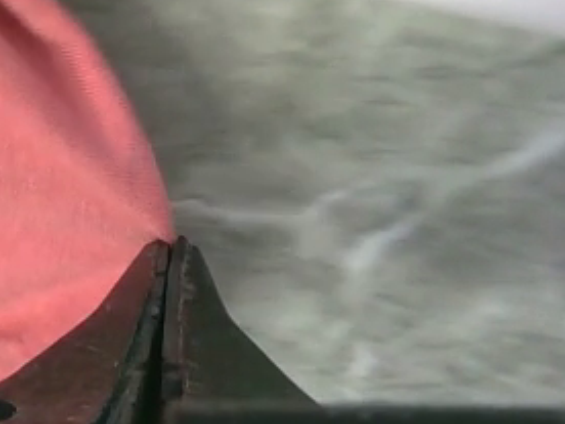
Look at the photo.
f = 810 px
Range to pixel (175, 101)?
roughly 7 inches
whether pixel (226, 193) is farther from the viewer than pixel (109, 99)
yes
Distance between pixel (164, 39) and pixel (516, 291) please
roughly 4 inches
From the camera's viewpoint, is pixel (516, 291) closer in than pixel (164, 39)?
no
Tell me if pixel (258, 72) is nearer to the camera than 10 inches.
yes
